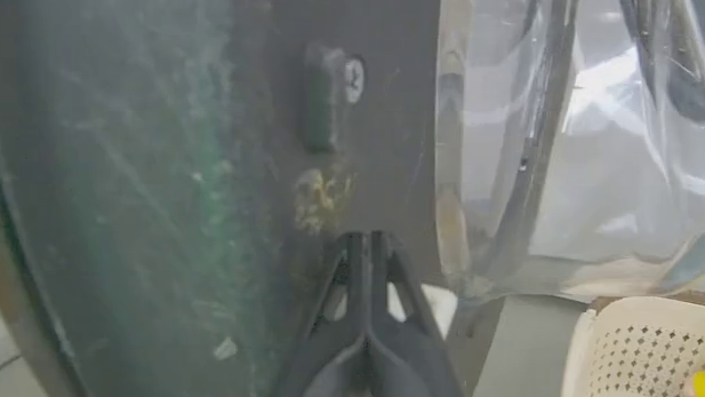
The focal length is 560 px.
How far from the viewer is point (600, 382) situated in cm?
57.5

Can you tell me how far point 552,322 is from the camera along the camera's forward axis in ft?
2.271

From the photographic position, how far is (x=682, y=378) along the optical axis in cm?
54.9

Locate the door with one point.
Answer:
[146,103]

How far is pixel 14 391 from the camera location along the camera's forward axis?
717 mm
